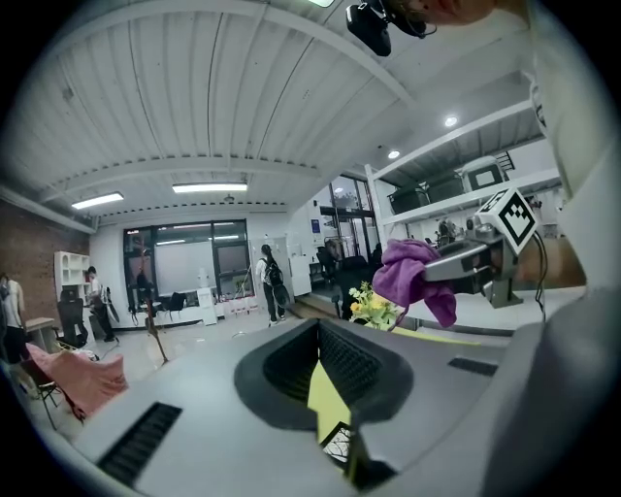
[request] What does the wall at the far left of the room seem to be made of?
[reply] Brick
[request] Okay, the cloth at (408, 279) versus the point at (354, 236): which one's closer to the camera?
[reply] cloth at (408, 279)
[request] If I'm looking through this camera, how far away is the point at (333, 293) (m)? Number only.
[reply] 3.56
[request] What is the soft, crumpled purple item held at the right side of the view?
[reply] It is a piece of cloth.
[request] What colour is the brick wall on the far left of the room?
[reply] The brick wall is brown.
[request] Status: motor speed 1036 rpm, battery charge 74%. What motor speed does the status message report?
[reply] The reported motor speed is 1036 rpm.
